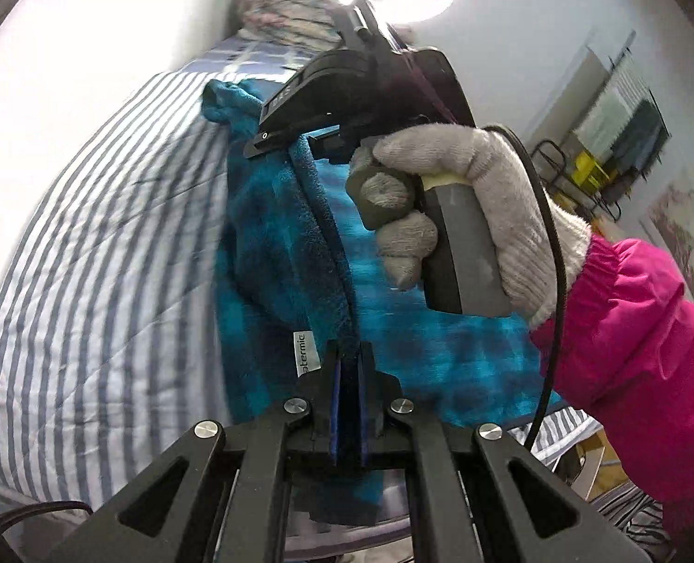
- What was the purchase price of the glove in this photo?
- The photo cannot show its price.
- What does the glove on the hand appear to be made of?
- The glove appears to be made of knitted fabric.
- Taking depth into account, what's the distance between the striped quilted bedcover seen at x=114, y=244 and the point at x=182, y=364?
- ~15.1 centimeters
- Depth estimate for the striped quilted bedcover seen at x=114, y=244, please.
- ~21.2 centimeters
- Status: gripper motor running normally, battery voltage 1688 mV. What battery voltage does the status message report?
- 1688 mV
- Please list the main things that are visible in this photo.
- A bed, blue checked fabric, a gloved hand, a black gripper device and a drying rack.
